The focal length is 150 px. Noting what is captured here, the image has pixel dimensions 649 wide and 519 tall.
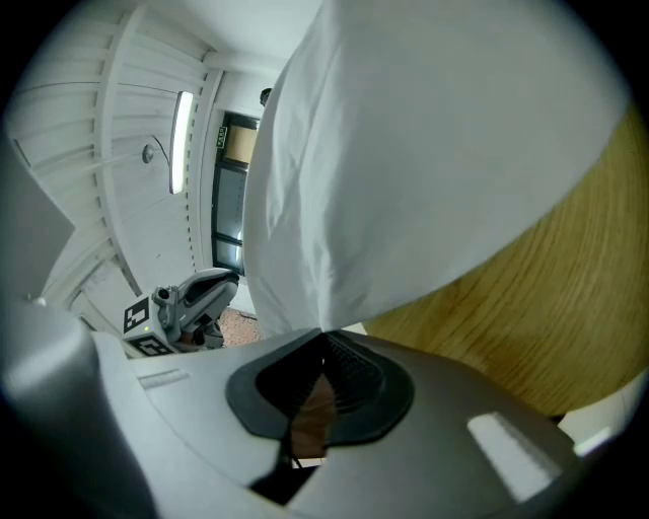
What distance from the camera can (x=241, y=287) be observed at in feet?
11.85

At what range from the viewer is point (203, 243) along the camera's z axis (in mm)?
2879

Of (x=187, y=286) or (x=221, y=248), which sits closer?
(x=187, y=286)

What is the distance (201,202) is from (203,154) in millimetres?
884

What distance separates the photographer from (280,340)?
0.272ft

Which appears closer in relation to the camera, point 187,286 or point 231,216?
point 187,286

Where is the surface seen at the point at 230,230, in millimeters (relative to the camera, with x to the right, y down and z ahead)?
(-2115, -502, 3114)

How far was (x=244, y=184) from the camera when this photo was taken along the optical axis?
2561 millimetres

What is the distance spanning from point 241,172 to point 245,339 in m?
4.07

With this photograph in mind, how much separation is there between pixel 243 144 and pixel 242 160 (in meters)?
0.29

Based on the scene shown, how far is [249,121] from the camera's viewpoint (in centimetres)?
190.8

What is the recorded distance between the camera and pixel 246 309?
409.6 cm

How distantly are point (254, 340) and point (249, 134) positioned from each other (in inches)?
186.77

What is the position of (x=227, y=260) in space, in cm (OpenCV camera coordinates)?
(-249.8, 18.2, 355.7)

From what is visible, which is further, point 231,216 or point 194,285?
point 231,216

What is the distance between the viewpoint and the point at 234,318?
388.0 centimetres

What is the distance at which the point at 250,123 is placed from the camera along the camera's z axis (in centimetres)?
193.3

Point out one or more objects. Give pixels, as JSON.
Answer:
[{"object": "round wooden table", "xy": [527, 303]}]
